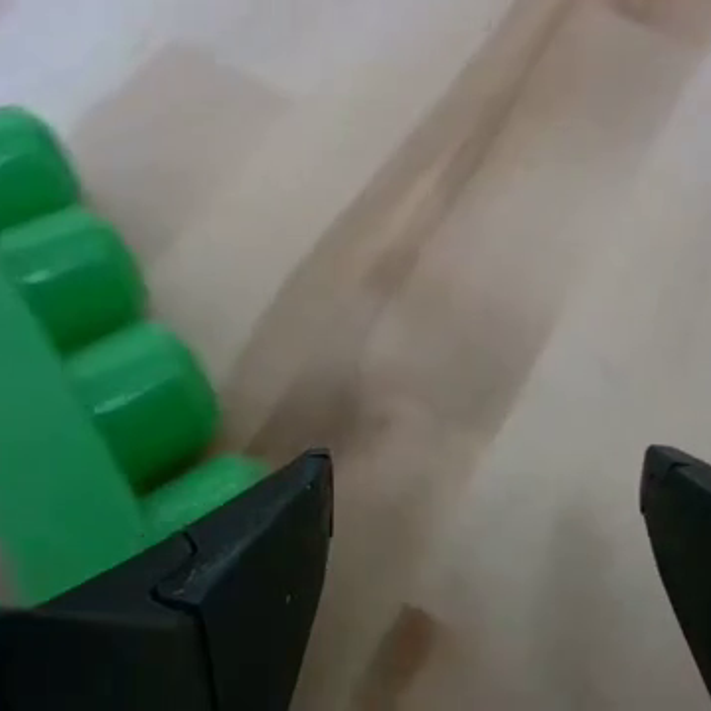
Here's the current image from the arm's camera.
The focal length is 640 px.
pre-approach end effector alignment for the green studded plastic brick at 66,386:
3.0 inches left, 0.5 inches up
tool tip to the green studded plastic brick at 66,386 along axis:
0.4 inches
